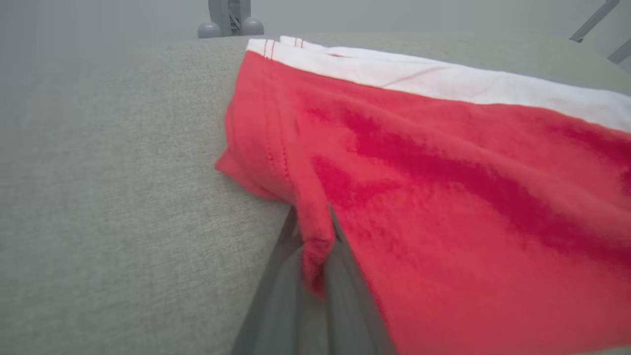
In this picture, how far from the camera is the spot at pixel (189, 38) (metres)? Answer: ~0.401 metres
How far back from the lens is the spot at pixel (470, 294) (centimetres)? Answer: ~8.9 centimetres
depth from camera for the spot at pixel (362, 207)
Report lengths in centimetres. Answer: ~10.4 centimetres
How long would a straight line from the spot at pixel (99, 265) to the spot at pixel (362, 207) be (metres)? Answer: ~0.103 metres
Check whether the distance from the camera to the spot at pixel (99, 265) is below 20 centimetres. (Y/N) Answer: Y
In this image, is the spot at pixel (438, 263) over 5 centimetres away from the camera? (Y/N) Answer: Y
